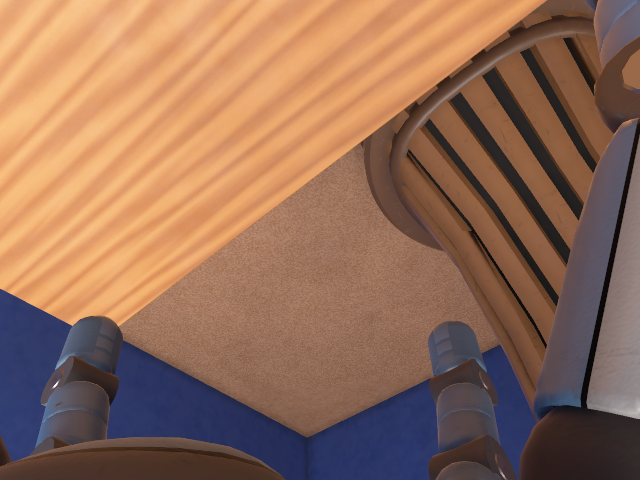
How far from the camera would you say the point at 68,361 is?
188 mm

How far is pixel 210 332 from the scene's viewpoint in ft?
5.703

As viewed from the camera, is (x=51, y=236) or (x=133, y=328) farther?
(x=133, y=328)

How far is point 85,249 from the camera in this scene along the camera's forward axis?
507 mm

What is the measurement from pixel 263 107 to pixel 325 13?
90 mm

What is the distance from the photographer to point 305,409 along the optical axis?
6.843ft

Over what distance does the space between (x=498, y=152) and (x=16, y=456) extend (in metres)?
1.380

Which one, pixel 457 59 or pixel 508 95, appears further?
pixel 508 95

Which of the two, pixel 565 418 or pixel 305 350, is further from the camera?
pixel 305 350

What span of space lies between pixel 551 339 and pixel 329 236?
141.0 centimetres

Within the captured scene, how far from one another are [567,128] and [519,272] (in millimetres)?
247

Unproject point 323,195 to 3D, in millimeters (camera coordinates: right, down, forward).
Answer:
(10, -124, 1378)

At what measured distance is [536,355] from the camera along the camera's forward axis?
710mm

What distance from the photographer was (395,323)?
1.747 meters

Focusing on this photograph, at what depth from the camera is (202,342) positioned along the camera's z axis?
1772 millimetres

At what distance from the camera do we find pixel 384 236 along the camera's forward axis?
148.4cm

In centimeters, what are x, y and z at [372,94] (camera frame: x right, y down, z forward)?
(4.4, -12.1, 41.1)

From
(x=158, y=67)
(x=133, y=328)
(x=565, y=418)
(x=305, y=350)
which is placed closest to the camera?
(x=565, y=418)

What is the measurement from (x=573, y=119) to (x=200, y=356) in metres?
1.474

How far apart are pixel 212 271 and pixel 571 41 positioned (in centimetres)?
113.2

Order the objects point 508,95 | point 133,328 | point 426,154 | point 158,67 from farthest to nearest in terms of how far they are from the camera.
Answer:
point 133,328, point 426,154, point 508,95, point 158,67

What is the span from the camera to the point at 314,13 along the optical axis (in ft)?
1.208

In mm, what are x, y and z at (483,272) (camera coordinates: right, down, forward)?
(270, 54, 819)
